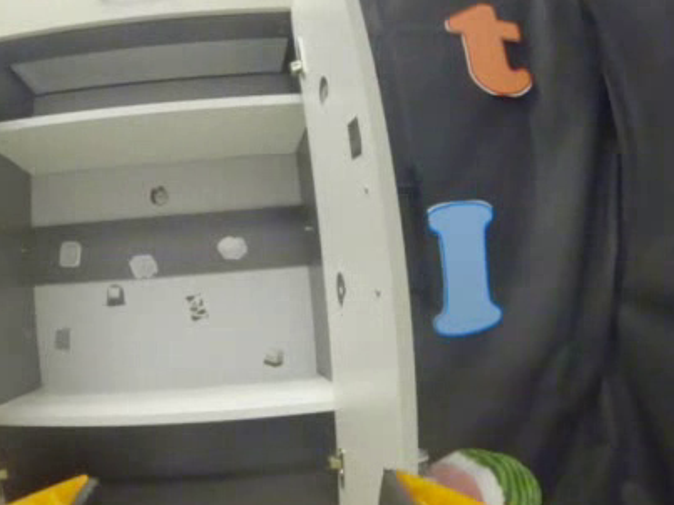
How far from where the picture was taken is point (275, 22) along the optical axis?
0.76 m

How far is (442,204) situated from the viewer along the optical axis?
44.73 inches

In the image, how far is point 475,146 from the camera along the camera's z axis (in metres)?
1.15

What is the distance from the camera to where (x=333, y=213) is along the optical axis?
2.060ft

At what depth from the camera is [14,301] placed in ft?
2.53

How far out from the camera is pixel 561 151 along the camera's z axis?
1158 mm

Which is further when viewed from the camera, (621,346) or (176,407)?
(621,346)

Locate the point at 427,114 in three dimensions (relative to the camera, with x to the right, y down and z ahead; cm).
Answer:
(20.6, -34.0, 113.9)

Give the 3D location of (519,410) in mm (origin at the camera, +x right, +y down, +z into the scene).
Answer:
(444, 414, 1176)

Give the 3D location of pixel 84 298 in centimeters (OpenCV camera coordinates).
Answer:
(-46.8, 9.8, 91.9)

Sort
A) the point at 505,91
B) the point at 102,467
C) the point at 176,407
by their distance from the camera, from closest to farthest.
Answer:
the point at 176,407, the point at 102,467, the point at 505,91

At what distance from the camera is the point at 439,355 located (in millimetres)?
1141

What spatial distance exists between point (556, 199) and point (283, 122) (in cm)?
69.6

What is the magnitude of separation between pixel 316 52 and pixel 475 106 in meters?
0.65

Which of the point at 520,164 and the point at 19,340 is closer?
the point at 19,340

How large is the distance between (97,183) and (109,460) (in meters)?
0.61

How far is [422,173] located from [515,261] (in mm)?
307

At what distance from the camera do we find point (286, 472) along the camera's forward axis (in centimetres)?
92.1

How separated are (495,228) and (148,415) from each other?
0.85 meters

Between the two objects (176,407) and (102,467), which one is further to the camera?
(102,467)

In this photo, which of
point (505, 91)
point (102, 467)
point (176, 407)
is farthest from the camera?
point (505, 91)

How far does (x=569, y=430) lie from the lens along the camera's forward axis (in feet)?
3.99

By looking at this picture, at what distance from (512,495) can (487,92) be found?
0.95 meters
